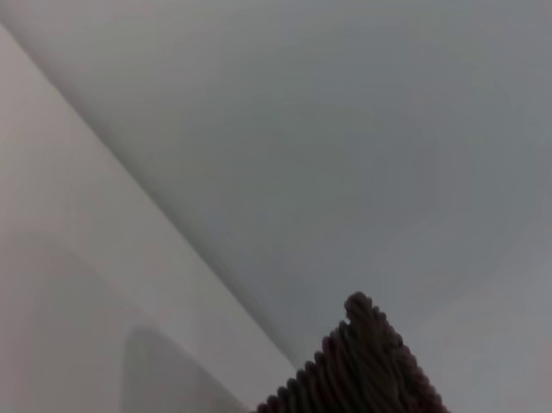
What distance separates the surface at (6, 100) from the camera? About 30.8 centimetres
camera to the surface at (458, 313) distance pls About 48.5 centimetres
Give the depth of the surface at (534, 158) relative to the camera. About 41.4 centimetres
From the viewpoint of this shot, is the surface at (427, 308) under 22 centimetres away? No
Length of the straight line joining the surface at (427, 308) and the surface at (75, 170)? About 28.9 centimetres
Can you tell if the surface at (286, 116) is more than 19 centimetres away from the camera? Yes
